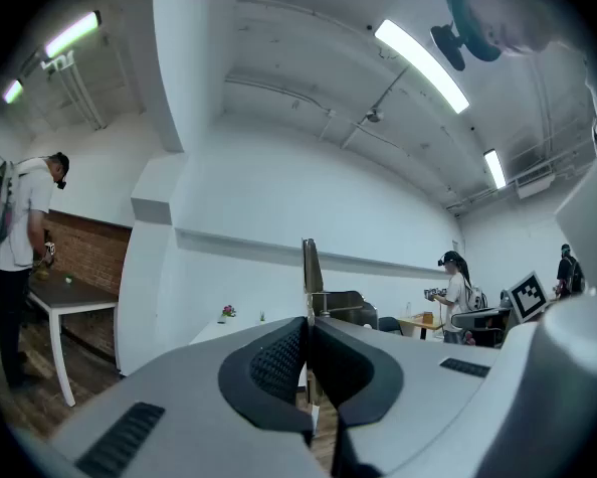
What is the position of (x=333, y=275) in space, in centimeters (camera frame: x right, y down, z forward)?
(40.4, 42.3, 171.1)

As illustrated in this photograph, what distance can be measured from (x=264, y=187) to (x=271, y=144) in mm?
675

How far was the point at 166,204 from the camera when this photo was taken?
1.052 m

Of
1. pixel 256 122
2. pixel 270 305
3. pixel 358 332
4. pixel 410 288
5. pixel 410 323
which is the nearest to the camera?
pixel 358 332

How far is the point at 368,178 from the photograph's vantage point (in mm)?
2122

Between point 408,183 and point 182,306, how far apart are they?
3948mm

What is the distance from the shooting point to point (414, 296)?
2020 mm

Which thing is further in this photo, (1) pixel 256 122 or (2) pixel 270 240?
(1) pixel 256 122

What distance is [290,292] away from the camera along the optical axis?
152.3 cm

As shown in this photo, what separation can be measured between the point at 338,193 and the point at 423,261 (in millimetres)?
1857

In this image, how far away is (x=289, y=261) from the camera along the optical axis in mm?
1611

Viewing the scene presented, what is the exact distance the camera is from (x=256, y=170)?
1.583 m

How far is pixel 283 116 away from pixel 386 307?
3019 millimetres

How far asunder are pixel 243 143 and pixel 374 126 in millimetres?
1776

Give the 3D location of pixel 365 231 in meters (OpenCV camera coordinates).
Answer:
(0.840, -0.093, 1.812)

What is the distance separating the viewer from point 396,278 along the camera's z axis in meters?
1.985

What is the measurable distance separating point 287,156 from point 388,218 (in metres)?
1.643

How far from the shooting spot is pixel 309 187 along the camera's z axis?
1.726 metres

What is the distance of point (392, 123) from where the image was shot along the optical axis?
1609 mm

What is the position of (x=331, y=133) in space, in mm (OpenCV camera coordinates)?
(466, -1559, 1962)

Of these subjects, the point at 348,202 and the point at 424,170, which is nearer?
the point at 348,202

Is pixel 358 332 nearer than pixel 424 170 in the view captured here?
Yes

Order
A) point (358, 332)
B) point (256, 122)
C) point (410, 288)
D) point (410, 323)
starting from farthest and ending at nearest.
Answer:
point (410, 288) > point (256, 122) > point (410, 323) > point (358, 332)
